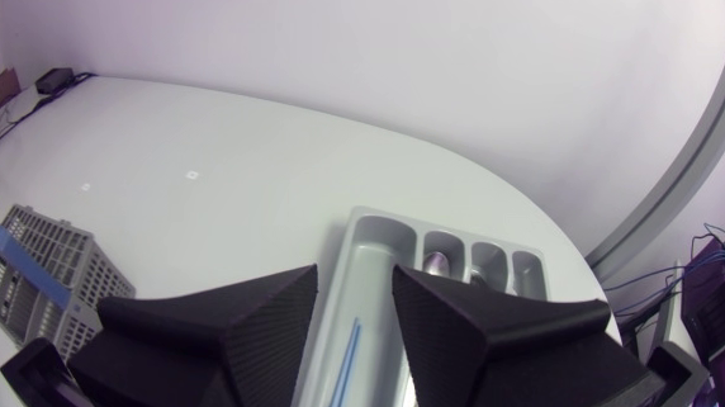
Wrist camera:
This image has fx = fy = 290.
distance camera the spoon located at (x=437, y=255)
No need to be exact. Don't use digits.
thirty-five centimetres
Camera distance of the organizer located at (x=377, y=236)? No need to be exact. Don't use digits.
thirty-seven centimetres
Could you figure out which of the spot at (x=545, y=221) and the spot at (x=574, y=372) is farther away?
the spot at (x=545, y=221)
The spot at (x=595, y=127) — depth? No need to be exact. Don't use digits.
forty-six centimetres
Say the depth of the spot at (x=467, y=242). No need to be exact. Don't use digits.
thirty-five centimetres
Depth check: is the spot at (x=160, y=53) in front of the spot at (x=461, y=258) from the camera's point of view?
no
If I'm looking through this camera, how far away is the spot at (x=128, y=167)? No need to be exact. Don't use digits.
thirty-nine centimetres
